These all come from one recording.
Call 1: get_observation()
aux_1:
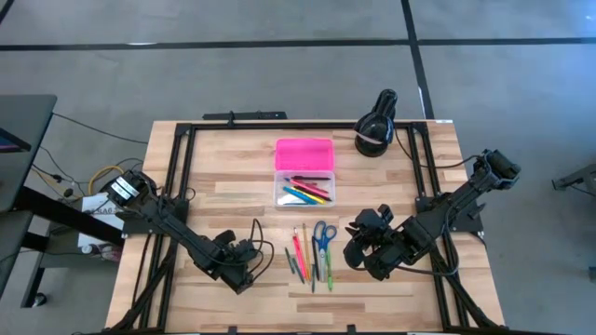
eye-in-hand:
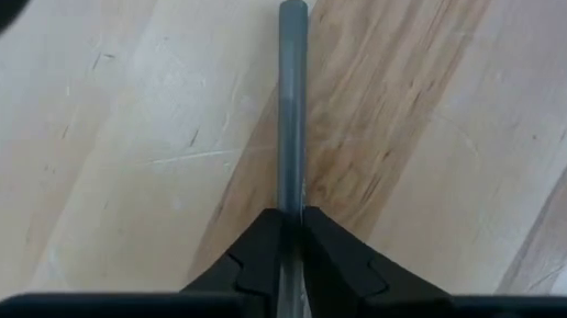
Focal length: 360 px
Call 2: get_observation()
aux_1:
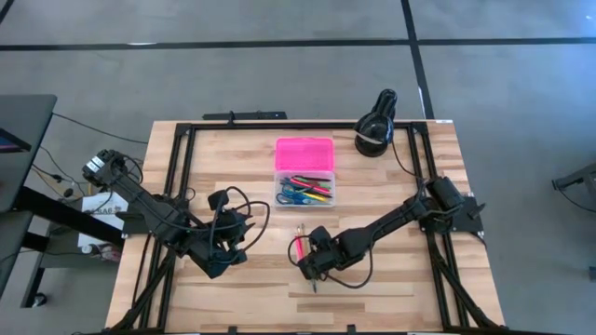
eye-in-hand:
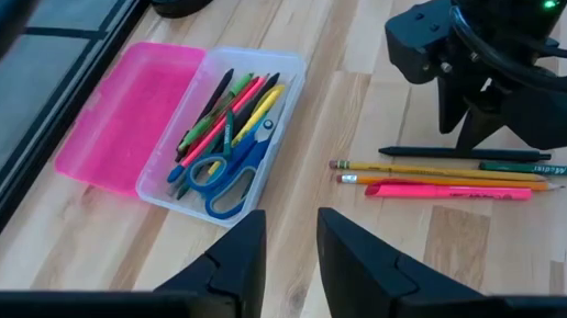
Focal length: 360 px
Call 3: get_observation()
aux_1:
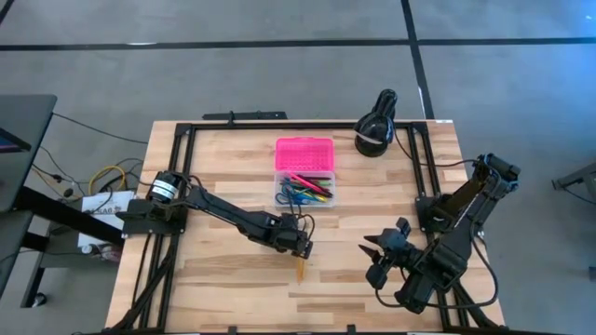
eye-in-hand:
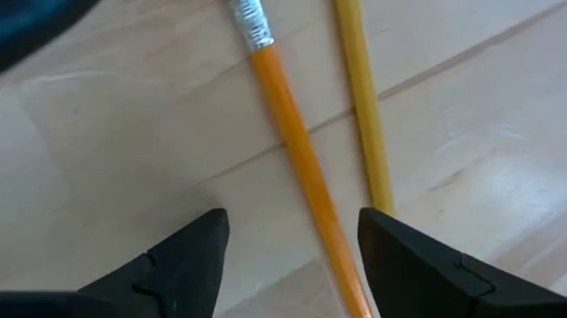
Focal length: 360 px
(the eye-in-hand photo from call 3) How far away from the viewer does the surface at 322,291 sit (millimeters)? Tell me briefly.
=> Estimated at 123 millimetres.
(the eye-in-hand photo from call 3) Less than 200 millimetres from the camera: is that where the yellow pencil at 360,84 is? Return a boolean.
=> True
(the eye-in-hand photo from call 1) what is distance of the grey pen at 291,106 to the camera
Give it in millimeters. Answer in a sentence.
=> The grey pen at 291,106 sits about 94 millimetres away.
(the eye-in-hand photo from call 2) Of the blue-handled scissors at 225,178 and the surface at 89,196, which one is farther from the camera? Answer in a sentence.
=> That's the surface at 89,196.
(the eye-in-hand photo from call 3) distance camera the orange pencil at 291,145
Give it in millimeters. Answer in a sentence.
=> I'd say 101 millimetres.
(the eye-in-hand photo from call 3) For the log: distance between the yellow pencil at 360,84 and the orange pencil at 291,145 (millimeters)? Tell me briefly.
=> Roughly 29 millimetres.
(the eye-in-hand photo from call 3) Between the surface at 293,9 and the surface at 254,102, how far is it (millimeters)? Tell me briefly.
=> Estimated: 26 millimetres.
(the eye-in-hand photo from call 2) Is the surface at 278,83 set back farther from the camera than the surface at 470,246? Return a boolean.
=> True
